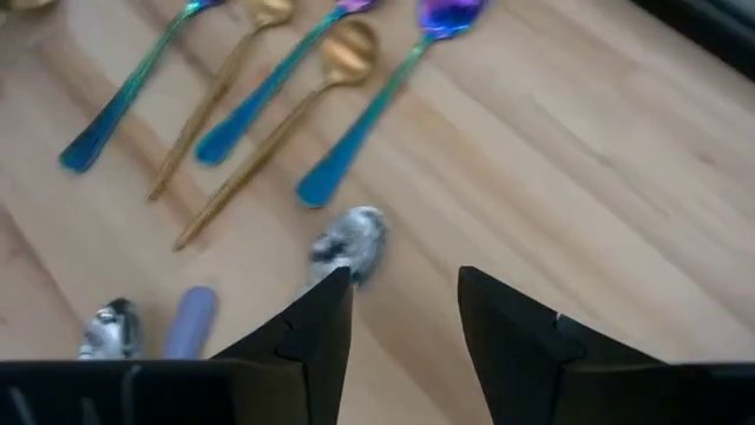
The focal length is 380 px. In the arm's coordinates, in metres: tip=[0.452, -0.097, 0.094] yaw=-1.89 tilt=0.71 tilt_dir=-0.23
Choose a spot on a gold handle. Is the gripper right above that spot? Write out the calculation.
Gold handle: at (231, 65)
Going straight down, the gripper lands at: (407, 313)
Error right in the image: about -0.114 m
Error up in the image: about 0.160 m
Image right, in the arm's axes = (cos(yaw), sin(yaw)) = (cos(-1.89), sin(-1.89)) = (-0.314, -0.949)
Image up, in the arm's axes = (-sin(yaw), cos(yaw)) = (0.949, -0.314)
Move = error right * image right + error up * image up = -0.114 * (-0.314, -0.949) + 0.160 * (0.949, -0.314) = (0.188, 0.058) m
Target = tip + move = (0.452, -0.097) + (0.188, 0.058) = (0.640, -0.039) m
Distance to move = sqrt(0.188^2 + 0.058^2) = 0.197 m
Lined up (within 0.02 m)? 0.197 >= 0.02, so no
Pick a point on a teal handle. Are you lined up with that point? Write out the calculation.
Teal handle: at (319, 184)
Going straight down, the gripper lands at: (407, 313)
Error right in the image: about -0.050 m
Error up in the image: about 0.073 m
Image right, in the arm's axes = (cos(yaw), sin(yaw)) = (cos(-1.89), sin(-1.89)) = (-0.314, -0.949)
Image up, in the arm's axes = (-sin(yaw), cos(yaw)) = (0.949, -0.314)
Move = error right * image right + error up * image up = -0.050 * (-0.314, -0.949) + 0.073 * (0.949, -0.314) = (0.085, 0.025) m
Target = tip + move = (0.452, -0.097) + (0.085, 0.025) = (0.537, -0.072) m
Distance to move = sqrt(0.085^2 + 0.025^2) = 0.089 m
Lined up (within 0.02 m)? 0.089 >= 0.02, so no
